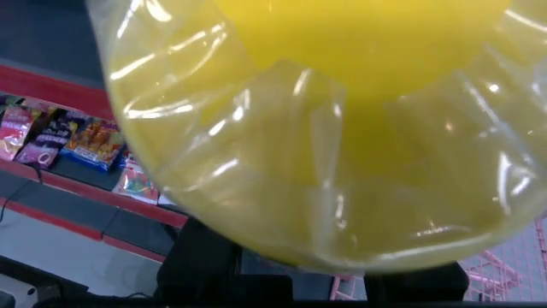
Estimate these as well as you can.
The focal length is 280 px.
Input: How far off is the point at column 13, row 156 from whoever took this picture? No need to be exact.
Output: Looks like 789 millimeters.
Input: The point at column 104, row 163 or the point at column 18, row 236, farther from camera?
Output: I think the point at column 18, row 236.
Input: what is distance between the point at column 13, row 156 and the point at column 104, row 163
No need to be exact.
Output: I get 289 millimeters.
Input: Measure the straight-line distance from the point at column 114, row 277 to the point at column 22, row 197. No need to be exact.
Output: Estimated: 528 millimeters.
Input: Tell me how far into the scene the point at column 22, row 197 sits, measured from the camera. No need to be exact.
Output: It's 1162 millimeters away.
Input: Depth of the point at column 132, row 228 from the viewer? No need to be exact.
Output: The point at column 132, row 228 sits about 1084 millimeters away.
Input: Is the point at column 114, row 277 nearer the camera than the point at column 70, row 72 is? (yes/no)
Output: No.
